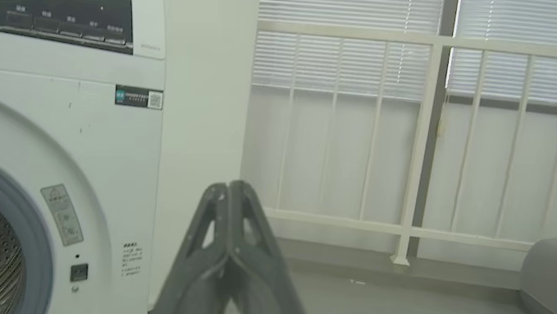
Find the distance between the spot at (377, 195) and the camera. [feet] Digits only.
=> 5.9
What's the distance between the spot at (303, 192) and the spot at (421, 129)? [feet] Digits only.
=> 1.8
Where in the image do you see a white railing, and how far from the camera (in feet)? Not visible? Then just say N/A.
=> (436, 149), 5.7 ft
